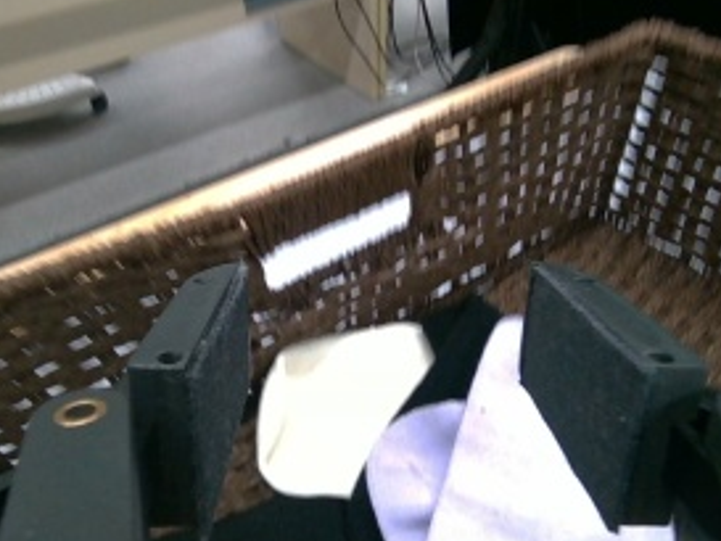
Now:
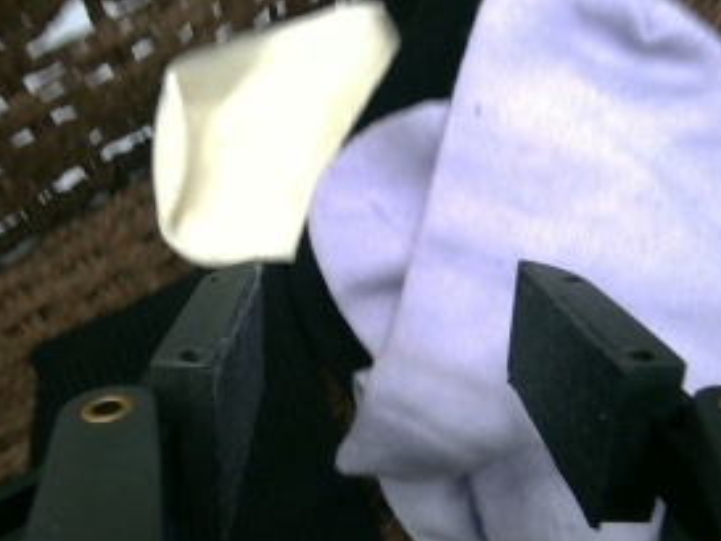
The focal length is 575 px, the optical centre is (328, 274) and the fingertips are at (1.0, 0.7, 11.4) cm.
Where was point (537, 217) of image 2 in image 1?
[520, 484]
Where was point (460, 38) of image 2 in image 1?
[473, 363]
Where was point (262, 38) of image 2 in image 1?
[339, 338]
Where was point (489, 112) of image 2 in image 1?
[491, 412]
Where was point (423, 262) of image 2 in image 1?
[445, 508]
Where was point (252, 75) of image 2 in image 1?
[330, 362]
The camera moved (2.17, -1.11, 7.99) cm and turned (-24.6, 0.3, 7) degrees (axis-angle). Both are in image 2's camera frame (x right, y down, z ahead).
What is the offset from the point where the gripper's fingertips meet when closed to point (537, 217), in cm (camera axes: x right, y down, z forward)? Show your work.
Same point in image 1: (520, 484)
Lens distortion: small, but the point shifts too little to triangulate reliably
Estimated depth ≈ 13.0 cm
Right of the camera = (x − centre x) × depth / focal length = (537 − 328) × 13.0 / 575 = 4.7 cm
Down from the camera = (y − centre y) × depth / focal length = (217 − 274) × 13.0 / 575 = -1.3 cm
From the fingertips = (right, down, depth) − fingertips = (4.7, -1.3, 13.0) − (1.0, 0.7, 11.4) = (3.7, -2.0, 1.6) cm
Between the fingers? no
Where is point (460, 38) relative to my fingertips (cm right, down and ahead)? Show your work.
Same point in image 1: (473, 363)
Lens distortion: small
Without the rotation = (473, 363) rotated by (24.6, -0.3, -7) degrees = (469, 93)
Disparity in y = 93 − 38 = 55 px
Pixels from centre = 93 − 274 = -181 px
Depth = (focal length × move down − pixels from centre × move ahead) / disparity = (575 × (-1.11) − (-181) × 7.99) / 55 = (-638.25 − (-1446.19)) / 55 = 807.94 / 55 = 14.7 cm
Right of the camera = (x − centre x) × depth / focal length = (460 − 328) × 14.7 / 575 = 3.4 cm
Down from the camera = (y − centre y) × depth / focal length = (38 − 274) × 14.7 / 575 = -6.0 cm
From the fingertips = (right, down, depth) − fingertips = (3.4, -6.0, 14.7) − (1.0, 0.7, 11.4) = (2.4, -6.7, 3.3) cm
Between the fingers? no
